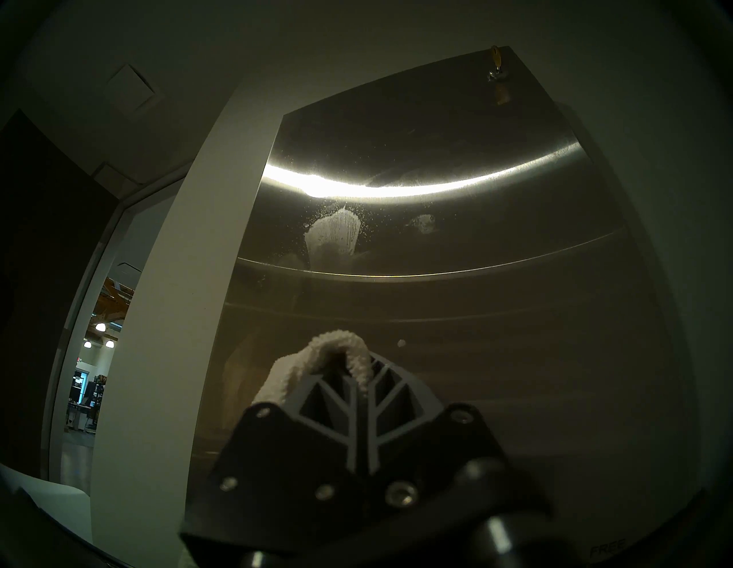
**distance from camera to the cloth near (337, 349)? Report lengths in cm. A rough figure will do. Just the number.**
9

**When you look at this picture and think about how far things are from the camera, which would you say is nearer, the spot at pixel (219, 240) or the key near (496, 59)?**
key near (496, 59)

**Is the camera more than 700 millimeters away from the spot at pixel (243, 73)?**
Yes.

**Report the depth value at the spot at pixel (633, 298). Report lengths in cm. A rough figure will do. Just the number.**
12

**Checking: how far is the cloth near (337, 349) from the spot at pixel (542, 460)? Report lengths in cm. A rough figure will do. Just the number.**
11

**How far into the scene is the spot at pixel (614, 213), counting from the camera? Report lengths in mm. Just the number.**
148

